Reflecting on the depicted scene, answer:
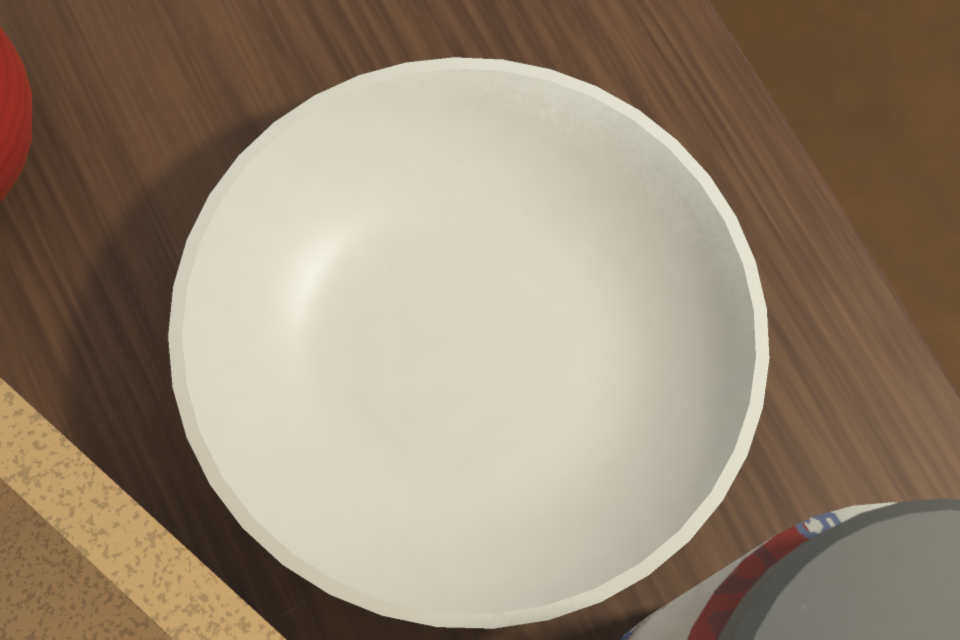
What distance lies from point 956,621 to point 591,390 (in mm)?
149

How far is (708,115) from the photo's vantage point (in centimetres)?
34.8

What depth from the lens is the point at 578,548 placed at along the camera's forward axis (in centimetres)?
29.5

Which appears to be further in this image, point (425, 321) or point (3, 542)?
point (425, 321)

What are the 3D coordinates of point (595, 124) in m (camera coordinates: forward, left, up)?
(0.320, -0.028, 0.047)

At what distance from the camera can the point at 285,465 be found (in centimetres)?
30.0

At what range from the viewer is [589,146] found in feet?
1.059

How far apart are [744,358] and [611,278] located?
42 millimetres

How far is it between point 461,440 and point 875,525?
0.476ft

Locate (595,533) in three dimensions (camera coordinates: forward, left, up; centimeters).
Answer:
(29.7, -2.6, -4.8)

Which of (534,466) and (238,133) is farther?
(238,133)

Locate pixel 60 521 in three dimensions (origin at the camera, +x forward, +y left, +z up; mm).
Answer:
(231, 73, -35)

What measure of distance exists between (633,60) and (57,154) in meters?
0.150

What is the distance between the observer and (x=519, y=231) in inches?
13.01

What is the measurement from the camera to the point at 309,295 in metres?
0.320

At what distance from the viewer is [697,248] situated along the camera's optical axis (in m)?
0.314

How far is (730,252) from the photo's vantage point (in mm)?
307

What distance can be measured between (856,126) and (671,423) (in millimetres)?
794

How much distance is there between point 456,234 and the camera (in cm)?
32.9

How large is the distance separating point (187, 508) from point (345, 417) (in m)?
0.042
